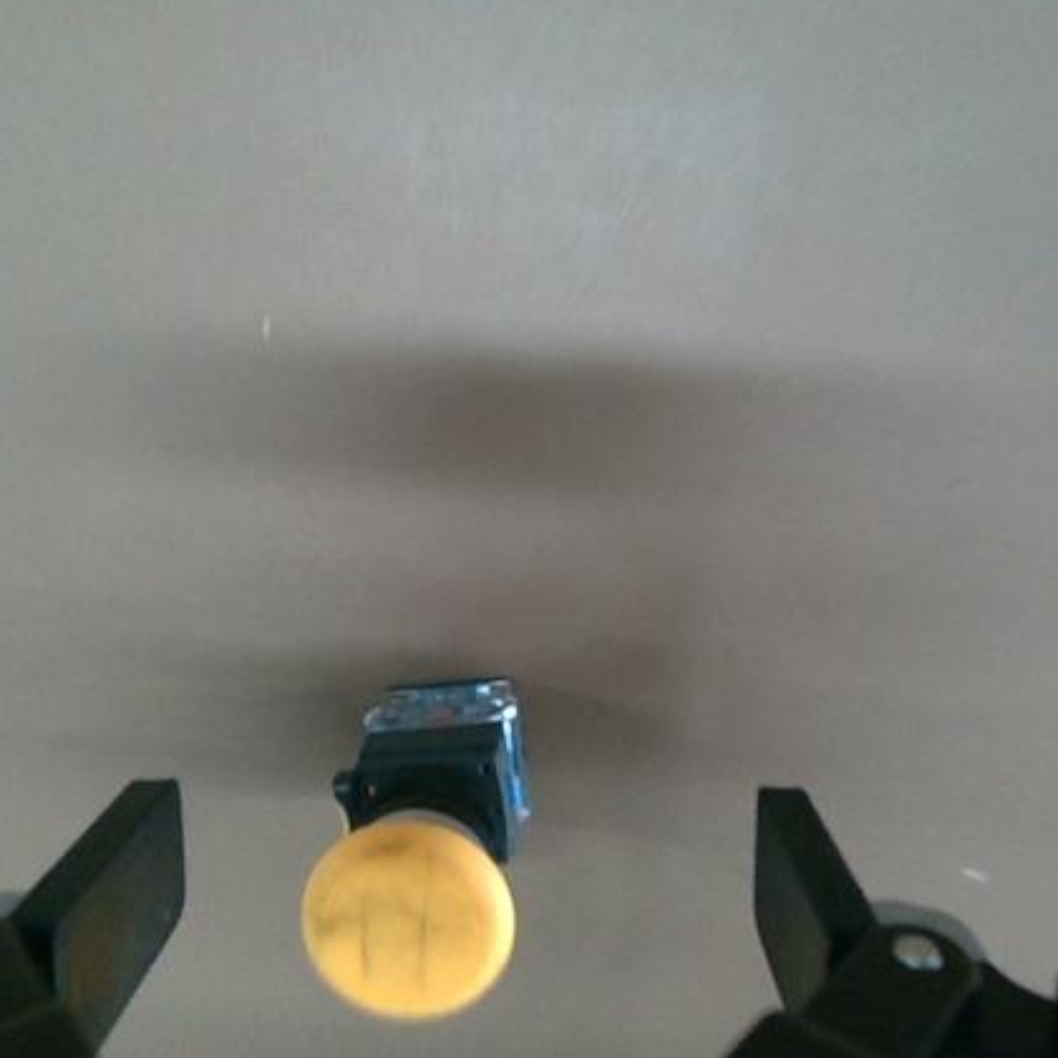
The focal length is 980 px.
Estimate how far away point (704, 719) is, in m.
0.25
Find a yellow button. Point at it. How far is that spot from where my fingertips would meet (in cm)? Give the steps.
Where the fingertips would meet: at (478, 812), depth ≈ 16.4 cm
Yellow button: at (404, 905), depth ≈ 17.7 cm
Ahead = object depth - fingertip depth = 17.7 - 16.4 = 1.3 cm
Right of the fingertips ≈ -1.4 cm
Down from the fingertips ≈ 2.2 cm
Total distance = √(ahead² + right² + down²) = √(1.3² + (-1.4)² + 2.2²) = 2.9 cm
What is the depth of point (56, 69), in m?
0.23
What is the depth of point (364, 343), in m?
0.24
